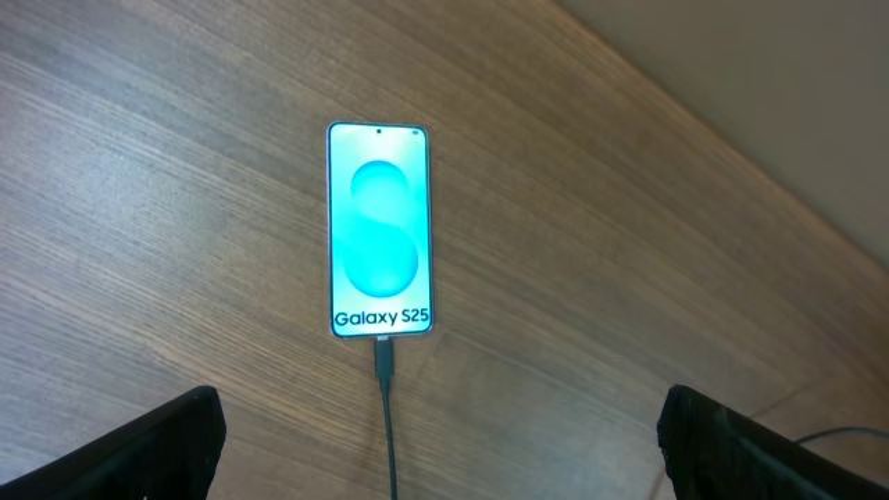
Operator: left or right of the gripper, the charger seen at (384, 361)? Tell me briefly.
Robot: Confirmed: left.
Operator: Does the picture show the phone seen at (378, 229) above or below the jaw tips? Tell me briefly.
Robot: The phone seen at (378, 229) appears above the jaw tips in the picture.
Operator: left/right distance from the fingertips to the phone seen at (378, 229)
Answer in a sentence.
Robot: My estimate is 0.047 m left.
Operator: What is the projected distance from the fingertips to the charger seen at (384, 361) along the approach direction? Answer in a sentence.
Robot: I'd say 0.177 m.
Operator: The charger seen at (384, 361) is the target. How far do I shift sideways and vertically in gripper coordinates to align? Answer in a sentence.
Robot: You'd move 0.043 m left and 0.135 m down.
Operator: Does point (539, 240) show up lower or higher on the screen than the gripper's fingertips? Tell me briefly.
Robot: Point (539, 240) is higher in the picture.
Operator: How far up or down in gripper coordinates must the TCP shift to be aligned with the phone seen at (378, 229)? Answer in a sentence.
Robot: Move 0.054 m down.
